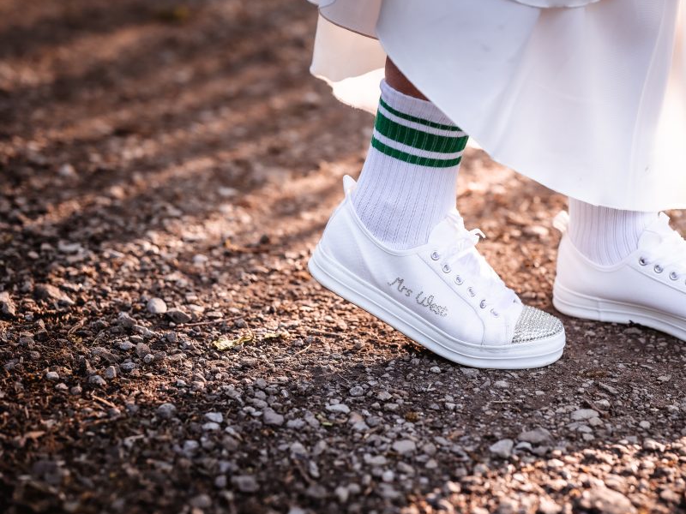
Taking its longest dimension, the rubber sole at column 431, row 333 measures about 24.4 cm.
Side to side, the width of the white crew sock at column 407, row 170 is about 8.5 cm.
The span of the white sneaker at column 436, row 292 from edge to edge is 11.3 cm.
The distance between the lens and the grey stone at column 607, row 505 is 91.1 cm.
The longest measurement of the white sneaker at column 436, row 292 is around 24.6 cm.
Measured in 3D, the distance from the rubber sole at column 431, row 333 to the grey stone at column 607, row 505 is 24.2 cm.
